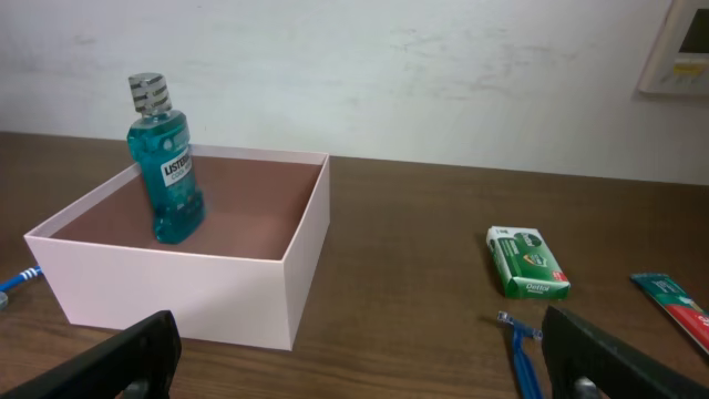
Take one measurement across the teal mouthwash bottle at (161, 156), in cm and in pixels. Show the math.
Physical span ≈ 17.4 cm
Opposite edges: (144, 74), (180, 241)
Apparent span = √((180 - 144)² + (241 - 74)²) = 171 px
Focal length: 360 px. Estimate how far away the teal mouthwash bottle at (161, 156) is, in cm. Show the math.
Distance from the camera = focal length × physical span / apparent span = 360 × 17.4 / 171 = 36.6 cm
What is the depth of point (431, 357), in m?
0.285
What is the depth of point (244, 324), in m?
0.274
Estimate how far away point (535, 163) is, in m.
0.599
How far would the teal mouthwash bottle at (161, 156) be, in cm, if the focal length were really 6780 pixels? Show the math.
Distance from the camera = focal length × physical span / apparent span = 6780 × 17.4 / 171 = 689.9 cm
